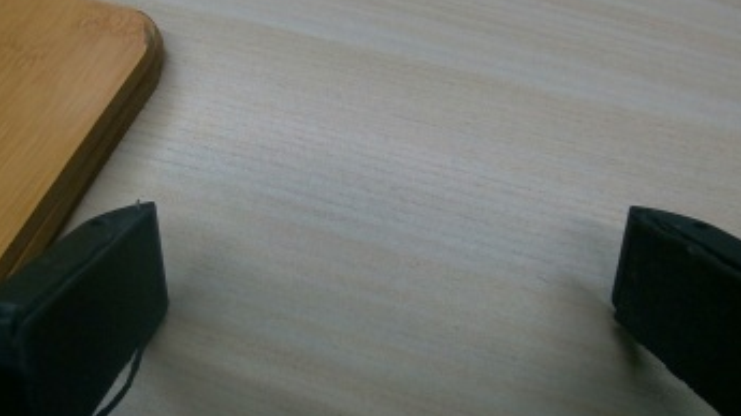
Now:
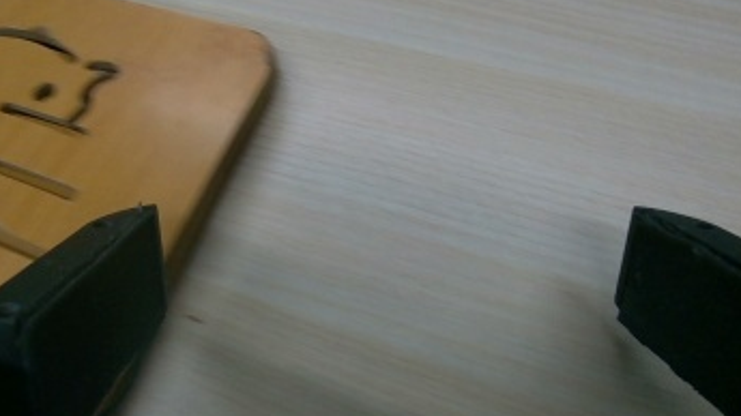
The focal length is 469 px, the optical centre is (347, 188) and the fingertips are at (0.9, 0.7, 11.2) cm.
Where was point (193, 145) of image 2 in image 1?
[58, 127]
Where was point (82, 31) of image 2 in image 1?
out of view
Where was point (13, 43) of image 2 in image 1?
out of view
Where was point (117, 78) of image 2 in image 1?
out of view
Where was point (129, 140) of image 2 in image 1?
out of view
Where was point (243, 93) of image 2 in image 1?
[120, 74]
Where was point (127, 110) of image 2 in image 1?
out of view
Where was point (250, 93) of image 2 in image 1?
[128, 74]
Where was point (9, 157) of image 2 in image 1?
out of view
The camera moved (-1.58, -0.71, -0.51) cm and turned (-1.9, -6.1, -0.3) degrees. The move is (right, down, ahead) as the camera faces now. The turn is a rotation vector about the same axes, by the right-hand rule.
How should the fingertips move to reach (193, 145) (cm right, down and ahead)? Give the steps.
Match in image 1: (58, 127)
Lens distortion: small
Corrected for the turn = (58, 127) rotated by (1.9, 6.1, 0.3) degrees = (122, 114)
Parallax in x = 122 - 193 = -71 px
Pixels from centre = 122 - 347 = -225 px
Depth = (focal length · move right - pixels from centre · move ahead) / parallax = (469 · (-1.58) - (-225) · (-0.51)) / (-71) = (-741.02 - 114.75) / (-71) = -855.77 / (-71) = 12.1 cm
Right of the camera = (x - centre x) · depth / focal length = (193 - 347) · 12.1 / 469 = -4.0 cm
Down from the camera = (y - centre y) · depth / focal length = (145 - 188) · 12.1 / 469 = -1.1 cm
From the fingertips = (right, down, depth) - fingertips = (-4.0, -1.1, 12.1) - (0.9, 0.7, 11.2) = (-4.9, -1.8, 0.9) cm
Would closing now pinch that exact spot? maybe
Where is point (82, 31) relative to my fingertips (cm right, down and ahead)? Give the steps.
Match in image 1: out of view, so can't triangulate
Depth ≈ 13.6 cm
Right of the camera = (x - centre x) · depth / focal length = (82 - 347) · 13.6 / 469 = -7.7 cm
Down from the camera = (y - centre y) · depth / focal length = (31 - 188) · 13.6 / 469 = -4.6 cm
From the fingertips = (right, down, depth) - fingertips = (-7.7, -4.6, 13.6) - (0.9, 0.7, 11.2) = (-8.6, -5.3, 2.4) cm
Would closing now pinch that exact spot? no
